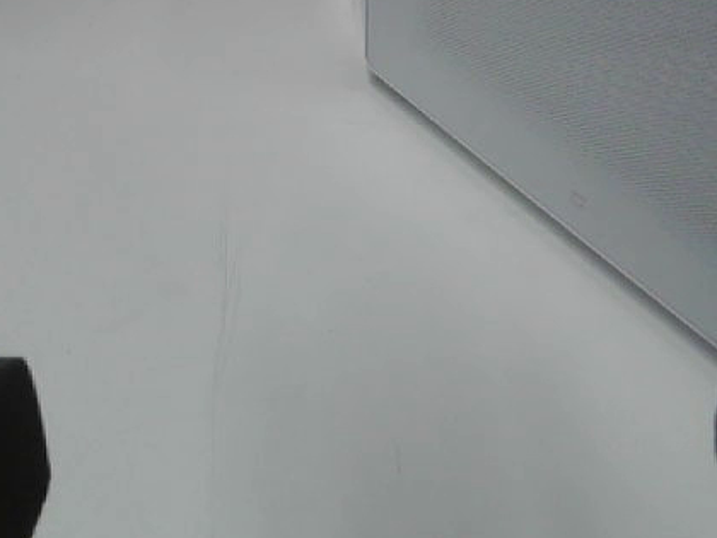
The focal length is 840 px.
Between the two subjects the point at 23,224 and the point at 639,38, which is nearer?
the point at 639,38

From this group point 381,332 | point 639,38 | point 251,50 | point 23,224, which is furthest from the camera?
point 251,50

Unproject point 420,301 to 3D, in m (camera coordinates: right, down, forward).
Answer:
(0.033, 0.017, 0.449)

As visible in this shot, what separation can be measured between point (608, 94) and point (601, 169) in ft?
0.147

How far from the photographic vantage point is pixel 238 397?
16.47 inches

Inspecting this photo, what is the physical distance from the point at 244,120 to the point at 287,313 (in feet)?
0.492

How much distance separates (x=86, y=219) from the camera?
48.6cm

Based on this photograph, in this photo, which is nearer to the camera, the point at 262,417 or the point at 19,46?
the point at 262,417

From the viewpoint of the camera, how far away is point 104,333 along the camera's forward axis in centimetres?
44.1

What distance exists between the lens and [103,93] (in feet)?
1.803

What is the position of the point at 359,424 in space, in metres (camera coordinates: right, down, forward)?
(0.001, 0.073, 0.409)

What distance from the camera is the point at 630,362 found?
0.425 m

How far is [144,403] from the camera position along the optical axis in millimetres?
418

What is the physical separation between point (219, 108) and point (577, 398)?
0.286m

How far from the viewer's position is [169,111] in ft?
1.764

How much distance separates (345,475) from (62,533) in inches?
4.87

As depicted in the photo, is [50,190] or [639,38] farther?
[50,190]

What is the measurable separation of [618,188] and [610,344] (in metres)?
0.080

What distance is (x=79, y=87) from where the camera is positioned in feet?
1.811

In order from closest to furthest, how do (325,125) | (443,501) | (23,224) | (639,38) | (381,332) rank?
(639,38), (443,501), (381,332), (23,224), (325,125)

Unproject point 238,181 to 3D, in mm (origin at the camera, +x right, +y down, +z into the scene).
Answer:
(-72, -52, 501)

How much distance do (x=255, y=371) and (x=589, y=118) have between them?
206 millimetres

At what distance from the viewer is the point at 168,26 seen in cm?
58.9
